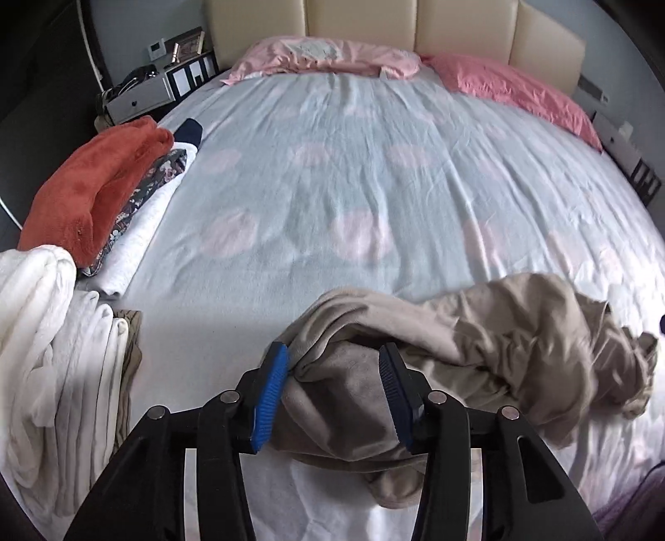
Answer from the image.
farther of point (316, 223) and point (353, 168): point (353, 168)
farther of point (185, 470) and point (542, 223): point (542, 223)
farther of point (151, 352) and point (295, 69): point (295, 69)
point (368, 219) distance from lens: 27.5 centimeters
